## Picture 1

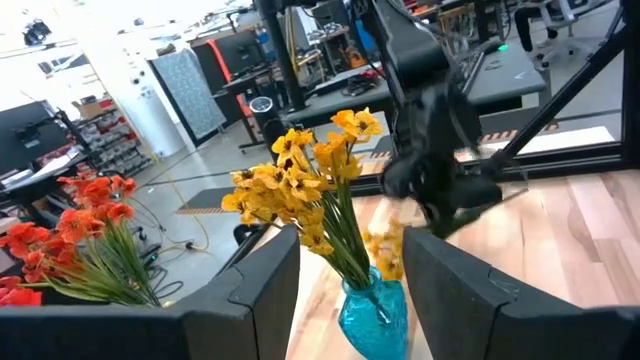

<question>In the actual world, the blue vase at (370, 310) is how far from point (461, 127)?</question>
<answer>0.23 m.</answer>
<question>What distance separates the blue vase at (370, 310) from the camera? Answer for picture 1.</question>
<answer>0.36 m.</answer>
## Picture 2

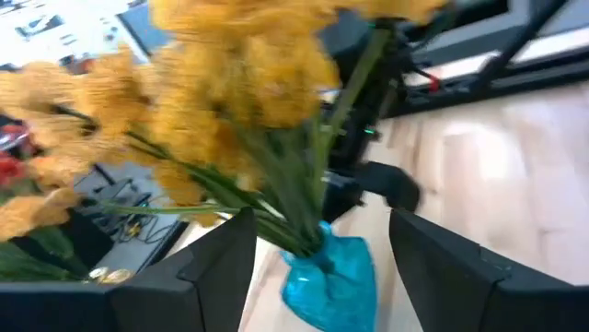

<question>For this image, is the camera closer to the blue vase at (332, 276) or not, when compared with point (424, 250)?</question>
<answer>Nope.</answer>
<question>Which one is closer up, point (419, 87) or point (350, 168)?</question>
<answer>Point (350, 168).</answer>
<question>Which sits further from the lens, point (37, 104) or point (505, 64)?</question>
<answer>Point (505, 64).</answer>
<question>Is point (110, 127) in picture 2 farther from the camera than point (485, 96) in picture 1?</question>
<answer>Nope.</answer>
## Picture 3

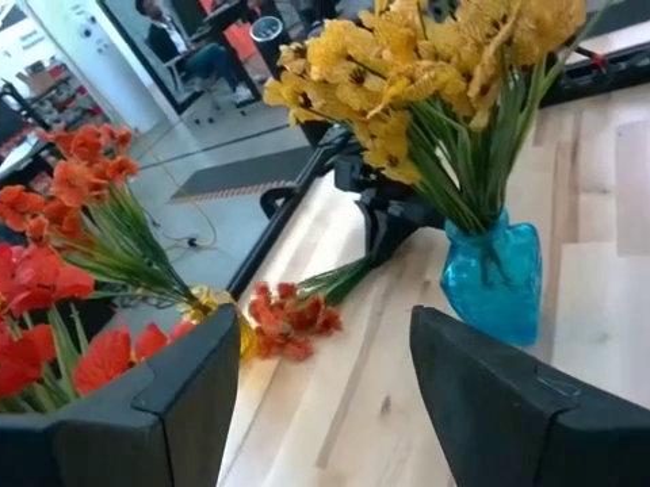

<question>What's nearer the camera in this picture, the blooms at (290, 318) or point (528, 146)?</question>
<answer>The blooms at (290, 318).</answer>
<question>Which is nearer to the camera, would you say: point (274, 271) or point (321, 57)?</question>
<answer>Point (321, 57).</answer>
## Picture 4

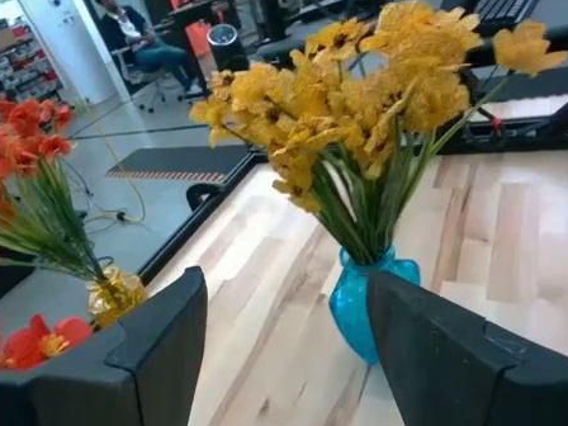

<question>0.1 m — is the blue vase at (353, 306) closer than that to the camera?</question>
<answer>Nope.</answer>
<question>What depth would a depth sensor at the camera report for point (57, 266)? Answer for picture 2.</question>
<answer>0.35 m.</answer>
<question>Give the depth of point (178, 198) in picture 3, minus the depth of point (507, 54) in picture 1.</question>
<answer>2.62 m.</answer>
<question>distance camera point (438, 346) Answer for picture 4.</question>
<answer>0.08 m.</answer>
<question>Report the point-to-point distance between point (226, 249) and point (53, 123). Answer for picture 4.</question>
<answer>0.30 m.</answer>
